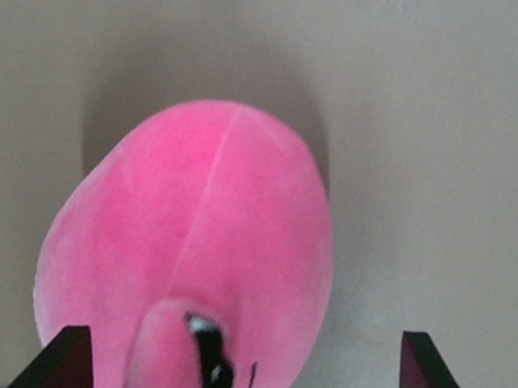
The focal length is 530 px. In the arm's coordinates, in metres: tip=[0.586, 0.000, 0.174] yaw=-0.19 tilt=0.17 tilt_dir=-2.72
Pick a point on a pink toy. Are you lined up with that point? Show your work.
Pink toy: pixel (190, 253)
Spot straight below the gripper: (266, 310)
Error right in the picture ~ -0.025 m
Error up in the picture ~ 0.026 m
Picture right, in the arm's axes = (cos(yaw), sin(yaw)) = (cos(-0.19), sin(-0.19)) = (0.982, -0.189)
Picture up, in the arm's axes = (-sin(yaw), cos(yaw)) = (0.189, 0.982)
Move = error right * picture right + error up * picture up = -0.025 * (0.982, -0.189) + 0.026 * (0.189, 0.982) = (-0.020, 0.030) m
Target = tip + move = (0.586, 0.000) + (-0.020, 0.030) = (0.566, 0.030) m
Length of the move = sqrt((-0.020)**2 + 0.030**2) = 0.036 m
Lined up (within 0.02 m)? 0.036 >= 0.02, so no
